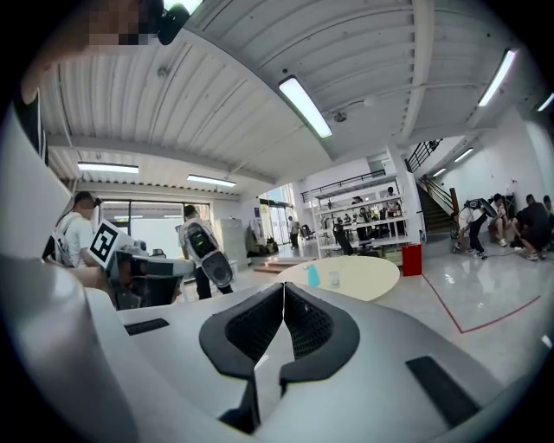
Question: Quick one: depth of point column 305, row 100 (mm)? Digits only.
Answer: 1141

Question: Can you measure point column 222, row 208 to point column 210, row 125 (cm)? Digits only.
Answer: 338.6

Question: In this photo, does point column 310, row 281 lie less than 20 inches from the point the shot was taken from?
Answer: no

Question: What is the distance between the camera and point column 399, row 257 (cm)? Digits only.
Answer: 194.3

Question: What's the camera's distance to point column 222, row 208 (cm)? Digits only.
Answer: 464.5

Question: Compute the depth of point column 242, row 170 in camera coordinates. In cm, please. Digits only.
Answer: 313.1

